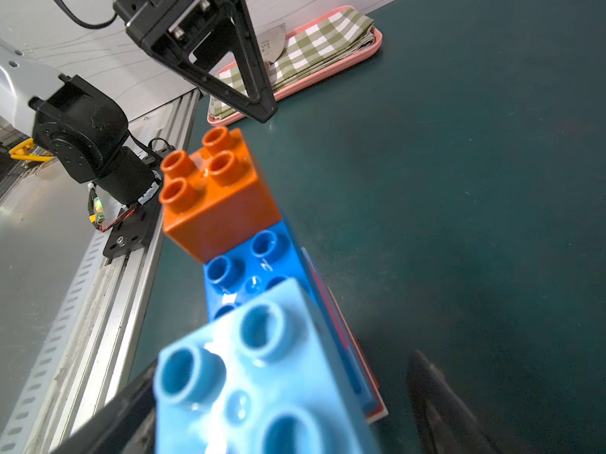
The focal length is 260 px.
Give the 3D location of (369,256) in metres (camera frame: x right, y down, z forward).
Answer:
(0.056, 0.023, 0.227)

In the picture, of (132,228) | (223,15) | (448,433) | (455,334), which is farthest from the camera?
(132,228)

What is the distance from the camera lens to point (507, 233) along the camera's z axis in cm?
20.8

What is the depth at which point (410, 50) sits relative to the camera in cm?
39.7

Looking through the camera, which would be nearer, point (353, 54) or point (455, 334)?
point (455, 334)

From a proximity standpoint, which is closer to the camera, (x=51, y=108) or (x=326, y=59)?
(x=51, y=108)

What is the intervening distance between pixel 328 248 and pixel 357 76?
28.3 cm

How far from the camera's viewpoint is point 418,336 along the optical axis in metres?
0.18

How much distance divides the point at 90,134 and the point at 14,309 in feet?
0.97

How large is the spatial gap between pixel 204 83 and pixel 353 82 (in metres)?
0.28

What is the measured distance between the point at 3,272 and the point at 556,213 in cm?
75.6

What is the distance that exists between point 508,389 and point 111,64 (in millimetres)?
811

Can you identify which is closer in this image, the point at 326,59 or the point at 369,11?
the point at 326,59

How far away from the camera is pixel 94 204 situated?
0.39m

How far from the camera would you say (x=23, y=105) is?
231 millimetres

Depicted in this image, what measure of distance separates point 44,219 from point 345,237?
0.61 metres

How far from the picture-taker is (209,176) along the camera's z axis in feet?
0.27

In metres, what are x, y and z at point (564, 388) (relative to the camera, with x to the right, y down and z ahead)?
(0.139, 0.081, 0.153)

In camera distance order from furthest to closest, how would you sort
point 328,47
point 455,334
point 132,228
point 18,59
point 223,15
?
point 328,47 → point 132,228 → point 18,59 → point 455,334 → point 223,15

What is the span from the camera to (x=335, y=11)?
1.655 ft

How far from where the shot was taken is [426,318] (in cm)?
19.0

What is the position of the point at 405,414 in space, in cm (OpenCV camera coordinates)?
(6.1, 10.5, 16.3)

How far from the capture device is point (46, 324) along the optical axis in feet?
1.00
